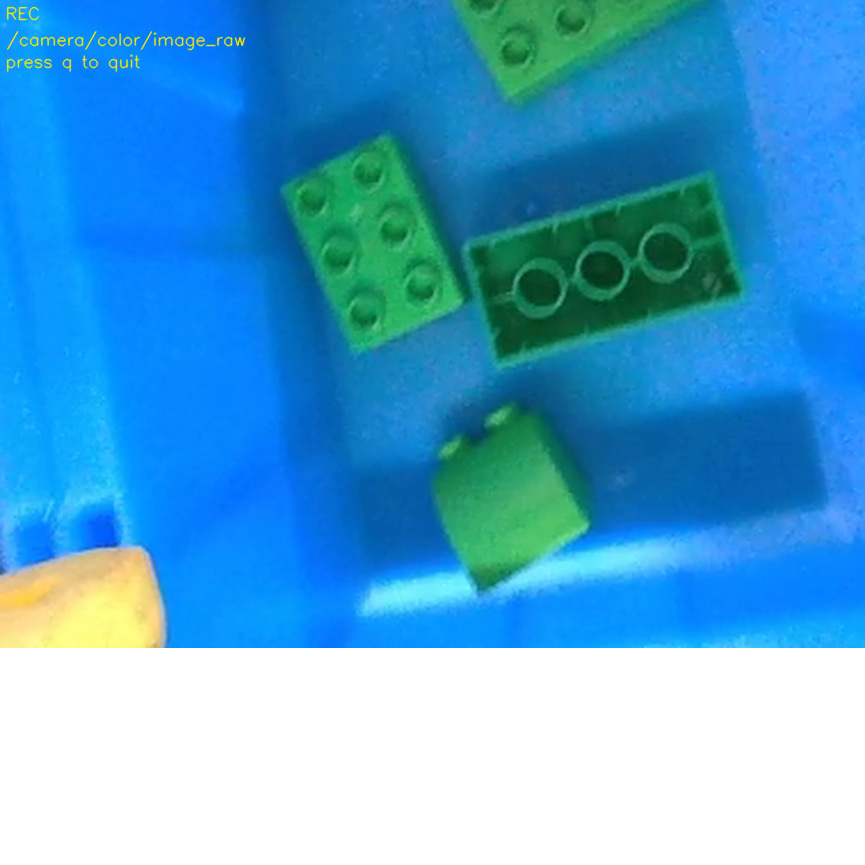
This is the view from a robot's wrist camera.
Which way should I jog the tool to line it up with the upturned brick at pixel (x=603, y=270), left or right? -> right
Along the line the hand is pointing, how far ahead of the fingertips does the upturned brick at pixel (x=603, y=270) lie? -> 13 centimetres
